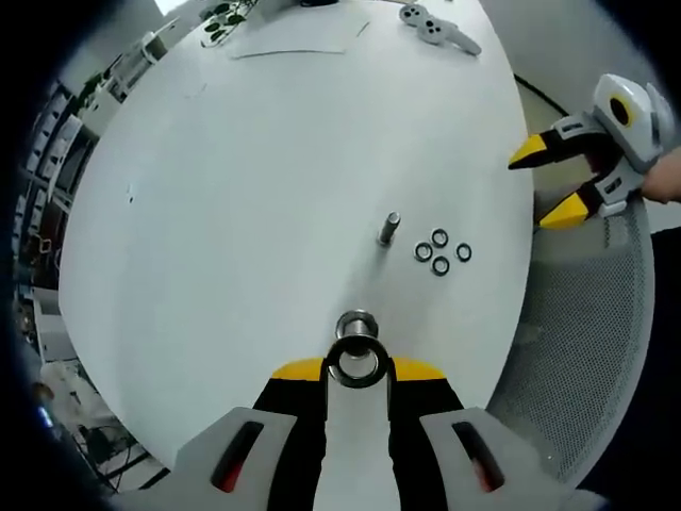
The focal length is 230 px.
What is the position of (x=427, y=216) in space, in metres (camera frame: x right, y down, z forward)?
(0.075, -0.042, 0.217)

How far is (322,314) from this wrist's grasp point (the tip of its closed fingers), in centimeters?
8.6

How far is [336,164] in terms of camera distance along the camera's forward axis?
226 millimetres

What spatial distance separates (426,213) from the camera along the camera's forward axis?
21.7 cm

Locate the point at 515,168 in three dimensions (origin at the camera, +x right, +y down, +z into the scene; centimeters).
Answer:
(16.0, -8.8, 16.6)

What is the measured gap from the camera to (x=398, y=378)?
8.1 cm

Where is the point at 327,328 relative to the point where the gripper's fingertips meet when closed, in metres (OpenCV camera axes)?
(-0.022, 0.015, 0.079)

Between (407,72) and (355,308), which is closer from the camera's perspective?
(355,308)

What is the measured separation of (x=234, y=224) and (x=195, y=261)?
0.07m

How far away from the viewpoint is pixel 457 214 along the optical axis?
217mm

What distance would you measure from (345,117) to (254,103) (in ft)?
0.47

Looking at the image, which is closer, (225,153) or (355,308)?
(355,308)

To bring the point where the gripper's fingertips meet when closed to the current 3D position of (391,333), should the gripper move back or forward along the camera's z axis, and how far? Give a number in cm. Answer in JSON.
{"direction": "forward", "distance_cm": 7.8}

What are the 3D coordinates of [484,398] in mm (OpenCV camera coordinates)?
(151, 162, 189)

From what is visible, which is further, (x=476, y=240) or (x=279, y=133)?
(x=279, y=133)

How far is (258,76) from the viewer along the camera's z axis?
0.26 meters

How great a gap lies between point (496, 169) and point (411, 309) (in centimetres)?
20.3

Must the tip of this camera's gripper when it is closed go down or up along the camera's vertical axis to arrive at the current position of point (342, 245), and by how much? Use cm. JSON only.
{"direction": "up", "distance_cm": 6.3}

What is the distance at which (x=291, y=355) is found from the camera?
0.20 metres

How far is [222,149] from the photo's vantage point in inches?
9.19

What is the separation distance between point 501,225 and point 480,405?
0.21m

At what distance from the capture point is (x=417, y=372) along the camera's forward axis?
84mm

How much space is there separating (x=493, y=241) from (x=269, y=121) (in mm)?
306

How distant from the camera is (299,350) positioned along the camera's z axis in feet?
0.66

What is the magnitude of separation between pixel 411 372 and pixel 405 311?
123mm
